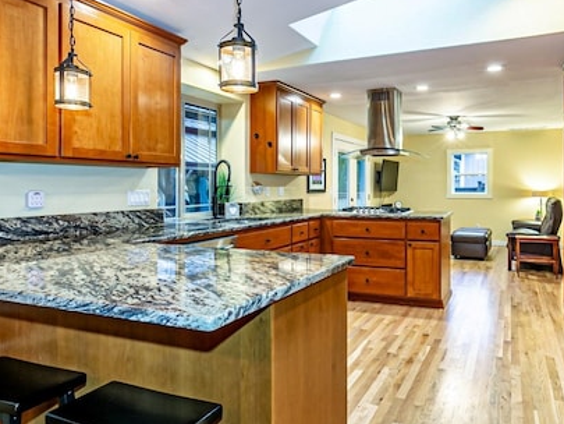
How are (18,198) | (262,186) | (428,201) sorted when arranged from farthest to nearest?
(428,201)
(262,186)
(18,198)

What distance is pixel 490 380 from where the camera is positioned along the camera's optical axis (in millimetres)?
2609

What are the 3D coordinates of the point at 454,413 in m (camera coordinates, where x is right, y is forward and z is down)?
(0.92, 2.24, 1.07)

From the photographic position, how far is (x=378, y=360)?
9.84 feet

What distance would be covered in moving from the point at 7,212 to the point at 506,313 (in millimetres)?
4008

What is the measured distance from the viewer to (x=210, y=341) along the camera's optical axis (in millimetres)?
1313

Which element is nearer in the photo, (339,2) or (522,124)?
(339,2)

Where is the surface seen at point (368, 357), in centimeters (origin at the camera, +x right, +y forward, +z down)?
(62, 305, 103)

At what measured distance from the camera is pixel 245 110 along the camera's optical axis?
472 cm

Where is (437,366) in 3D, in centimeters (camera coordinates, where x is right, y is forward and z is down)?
(106, 286, 104)

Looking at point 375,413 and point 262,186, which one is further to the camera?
point 262,186

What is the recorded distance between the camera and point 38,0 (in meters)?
2.40

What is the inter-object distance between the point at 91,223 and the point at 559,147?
329 inches

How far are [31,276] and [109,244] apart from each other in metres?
0.89

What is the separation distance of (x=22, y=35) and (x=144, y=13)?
0.90m

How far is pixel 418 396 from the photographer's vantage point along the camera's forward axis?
8.04 feet

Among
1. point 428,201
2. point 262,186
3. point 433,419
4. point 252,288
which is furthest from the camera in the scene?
point 428,201

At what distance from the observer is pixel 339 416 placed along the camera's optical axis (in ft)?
5.48

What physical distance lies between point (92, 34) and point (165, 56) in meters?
0.57

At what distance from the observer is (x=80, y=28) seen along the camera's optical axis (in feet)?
8.49

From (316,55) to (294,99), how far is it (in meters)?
1.14

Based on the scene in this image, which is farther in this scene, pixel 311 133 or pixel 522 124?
pixel 522 124
